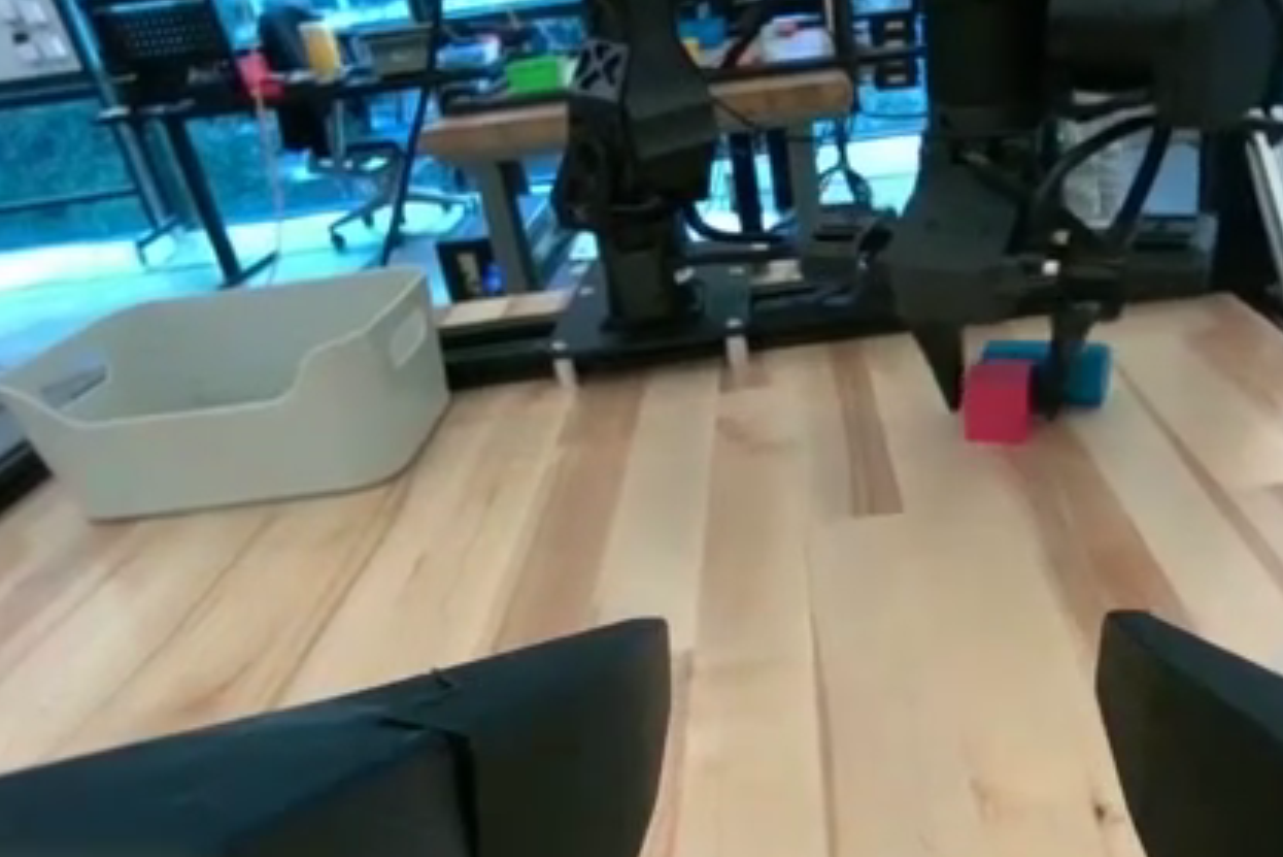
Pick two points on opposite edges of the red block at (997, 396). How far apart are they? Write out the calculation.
True size: about 3.7 cm
Edges: (995, 440), (999, 362)
Size in pixels = sqrt((999 - 995)^2 + (440 - 362)^2) = 78 px
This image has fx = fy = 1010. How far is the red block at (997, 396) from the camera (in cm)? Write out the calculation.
Distance from the camera = focal length * true size / size in pixels = 1010 * 3.7 / 78 = 47.9 cm
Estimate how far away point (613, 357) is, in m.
0.617
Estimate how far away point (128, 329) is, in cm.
58.5
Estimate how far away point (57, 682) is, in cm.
40.1
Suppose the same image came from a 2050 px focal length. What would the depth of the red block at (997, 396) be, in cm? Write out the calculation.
Distance from the camera = focal length * true size / size in pixels = 2050 * 3.7 / 78 = 97.2 cm
